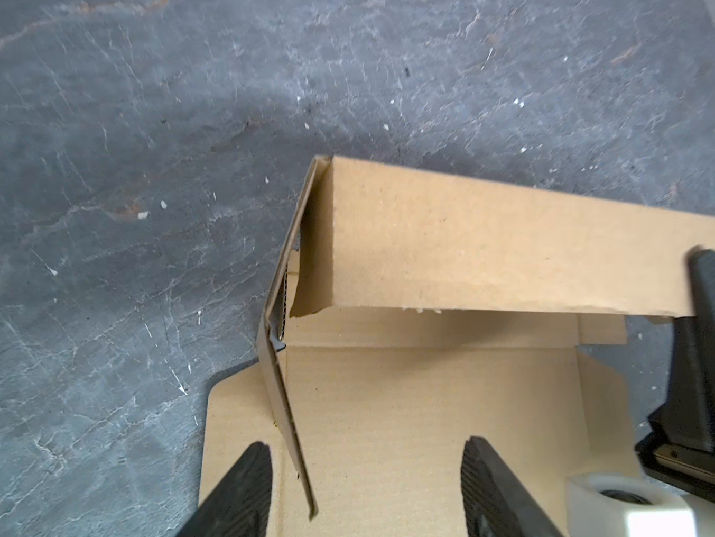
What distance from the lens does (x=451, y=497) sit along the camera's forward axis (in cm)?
26.4

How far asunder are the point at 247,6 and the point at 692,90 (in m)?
0.588

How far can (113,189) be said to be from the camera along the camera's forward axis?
24.2cm

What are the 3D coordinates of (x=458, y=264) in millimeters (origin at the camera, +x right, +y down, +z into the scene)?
(36, -2, 124)

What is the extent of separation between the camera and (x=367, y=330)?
0.888 feet

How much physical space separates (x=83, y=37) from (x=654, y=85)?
622mm

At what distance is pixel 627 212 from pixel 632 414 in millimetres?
274

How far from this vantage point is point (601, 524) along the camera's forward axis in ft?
0.408

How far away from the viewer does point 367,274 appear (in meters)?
0.114

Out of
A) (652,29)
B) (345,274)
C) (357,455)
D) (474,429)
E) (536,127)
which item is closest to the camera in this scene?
(345,274)

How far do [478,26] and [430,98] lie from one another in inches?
4.62

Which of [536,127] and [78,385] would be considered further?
[536,127]

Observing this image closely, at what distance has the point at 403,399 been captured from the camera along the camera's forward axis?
0.882 feet

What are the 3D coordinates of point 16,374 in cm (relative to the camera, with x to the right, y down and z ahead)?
(-19.4, 5.7, 20.9)

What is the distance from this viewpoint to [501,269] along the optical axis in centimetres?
12.8

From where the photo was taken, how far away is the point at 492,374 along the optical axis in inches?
11.58

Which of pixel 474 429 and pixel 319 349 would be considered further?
pixel 474 429
